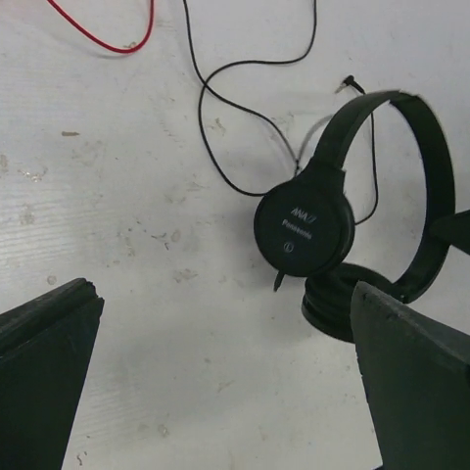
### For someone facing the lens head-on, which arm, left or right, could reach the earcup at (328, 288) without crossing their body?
left

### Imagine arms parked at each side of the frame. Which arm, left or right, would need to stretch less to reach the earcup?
right

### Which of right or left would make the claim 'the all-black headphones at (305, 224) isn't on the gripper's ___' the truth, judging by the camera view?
left

